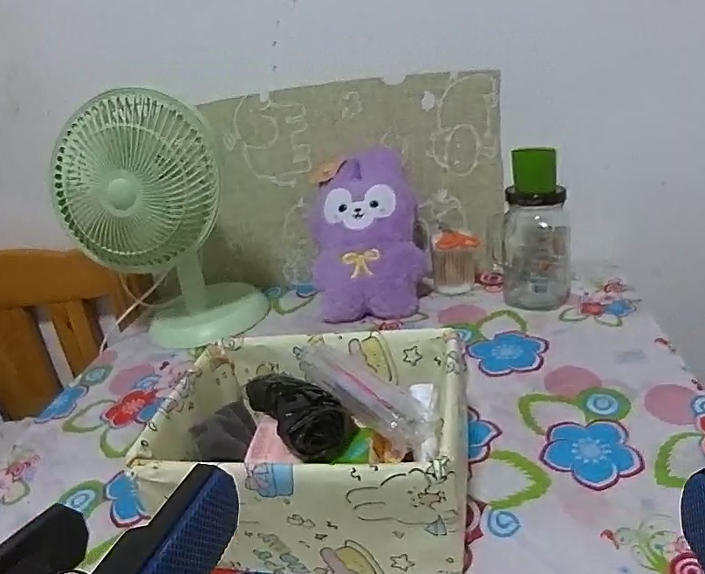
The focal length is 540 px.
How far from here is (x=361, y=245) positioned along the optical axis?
2.096 ft

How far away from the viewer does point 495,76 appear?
65.3cm

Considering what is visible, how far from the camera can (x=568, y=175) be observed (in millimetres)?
682

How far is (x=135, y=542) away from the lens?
0.274 feet

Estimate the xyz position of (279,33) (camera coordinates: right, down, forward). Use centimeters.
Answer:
(-11.2, -34.4, 67.9)

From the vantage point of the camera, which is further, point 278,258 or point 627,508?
point 278,258

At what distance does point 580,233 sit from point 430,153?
24.0 centimetres

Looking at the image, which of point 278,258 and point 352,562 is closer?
point 352,562

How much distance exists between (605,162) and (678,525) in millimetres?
527

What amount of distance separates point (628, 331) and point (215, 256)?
0.594 metres

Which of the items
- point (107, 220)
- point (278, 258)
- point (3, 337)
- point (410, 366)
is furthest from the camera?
point (3, 337)

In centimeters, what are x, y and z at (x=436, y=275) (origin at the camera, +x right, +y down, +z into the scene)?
(10.8, -1.5, 68.4)

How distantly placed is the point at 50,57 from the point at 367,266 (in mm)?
649

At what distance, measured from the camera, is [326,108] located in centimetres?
70.8

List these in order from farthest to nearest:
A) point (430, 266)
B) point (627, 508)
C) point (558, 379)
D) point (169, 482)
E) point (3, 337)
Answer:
point (3, 337) > point (430, 266) > point (558, 379) > point (627, 508) > point (169, 482)

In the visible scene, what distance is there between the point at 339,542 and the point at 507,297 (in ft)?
1.404

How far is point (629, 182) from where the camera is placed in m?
0.668

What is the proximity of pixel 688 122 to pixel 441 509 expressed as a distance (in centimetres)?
65.3

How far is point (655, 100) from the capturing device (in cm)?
61.9

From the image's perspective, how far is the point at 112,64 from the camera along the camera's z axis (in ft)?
2.379

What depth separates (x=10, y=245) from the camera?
86.8cm

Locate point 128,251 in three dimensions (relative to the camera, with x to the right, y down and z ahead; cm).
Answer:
(-26.1, -4.3, 58.4)
